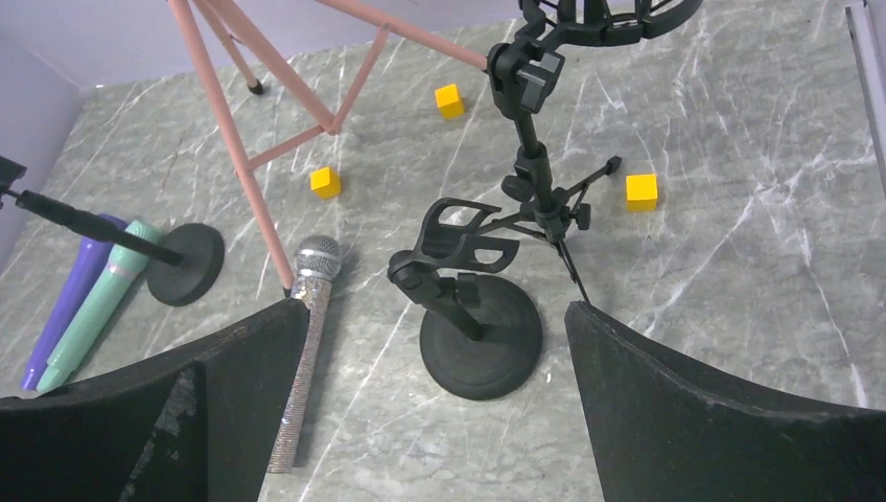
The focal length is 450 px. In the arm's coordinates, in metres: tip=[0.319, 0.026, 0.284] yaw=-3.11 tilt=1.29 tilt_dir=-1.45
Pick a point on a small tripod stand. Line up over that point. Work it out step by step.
Small tripod stand: at (481, 340)
Where the gripper would land: (549, 390)
Error right in the image ≈ -0.054 m
Error up in the image ≈ 0.044 m
Image right, in the arm's axes = (cos(yaw), sin(yaw)) = (cos(-3.11), sin(-3.11)) = (-1.000, -0.032)
Image up, in the arm's axes = (-sin(yaw), cos(yaw)) = (0.032, -1.000)
Move = error right * image right + error up * image up = -0.054 * (-1.000, -0.032) + 0.044 * (0.032, -1.000) = (0.055, -0.042) m
New position = tip + move = (0.319, 0.026) + (0.055, -0.042) = (0.374, -0.016) m
Length of the move = sqrt(0.055^2 + (-0.042)^2) = 0.069 m
Lined up already (within 0.02 m)? 0.069 >= 0.02, so no
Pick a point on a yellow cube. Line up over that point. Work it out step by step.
Yellow cube: at (640, 183)
Where the gripper would land: (549, 390)
Error right in the image ≈ 0.101 m
Error up in the image ≈ 0.173 m
Image right, in the arm's axes = (cos(yaw), sin(yaw)) = (cos(-3.11), sin(-3.11)) = (-1.000, -0.032)
Image up, in the arm's axes = (-sin(yaw), cos(yaw)) = (0.032, -1.000)
Move = error right * image right + error up * image up = 0.101 * (-1.000, -0.032) + 0.173 * (0.032, -1.000) = (-0.095, -0.176) m
New position = tip + move = (0.319, 0.026) + (-0.095, -0.176) = (0.224, -0.150) m
Length of the move = sqrt((-0.095)^2 + (-0.176)^2) = 0.200 m
Lined up already (within 0.02 m)? 0.200 >= 0.02, so no
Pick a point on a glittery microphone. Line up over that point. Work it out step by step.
Glittery microphone: at (318, 256)
Where the gripper would land: (549, 390)
Error right in the image ≈ -0.215 m
Error up in the image ≈ 0.134 m
Image right, in the arm's axes = (cos(yaw), sin(yaw)) = (cos(-3.11), sin(-3.11)) = (-1.000, -0.032)
Image up, in the arm's axes = (-sin(yaw), cos(yaw)) = (0.032, -1.000)
Move = error right * image right + error up * image up = -0.215 * (-1.000, -0.032) + 0.134 * (0.032, -1.000) = (0.219, -0.127) m
New position = tip + move = (0.319, 0.026) + (0.219, -0.127) = (0.538, -0.101) m
Length of the move = sqrt(0.219^2 + (-0.127)^2) = 0.253 m
Lined up already (within 0.02 m)? 0.253 >= 0.02, so no
